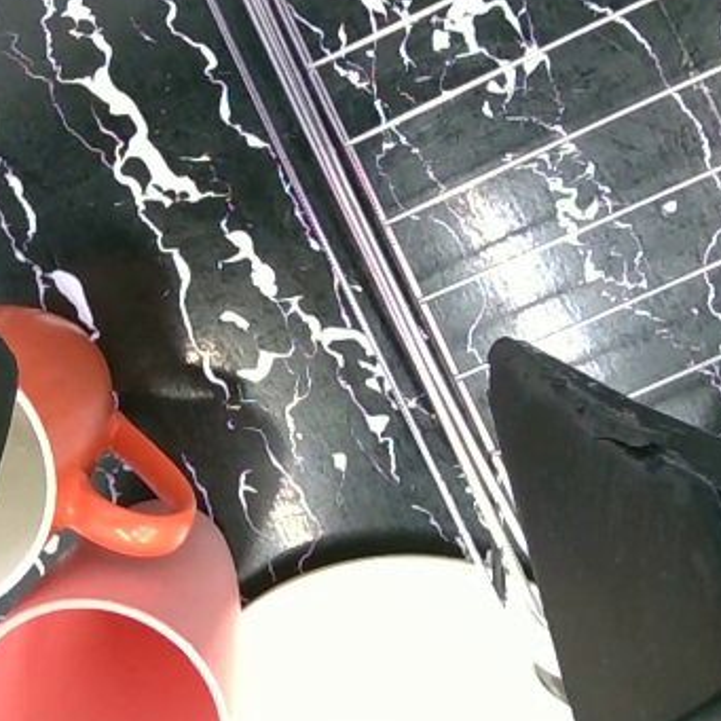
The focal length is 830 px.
Q: Printing this photo line by line beginning at the top, would the salmon-pink cup at 113,654 start printing later than the handle at 140,533?
A: yes
Q: If you pull the salmon-pink cup at 113,654 toward the centre of the photo, on which side of it are you, right or left?
A: right
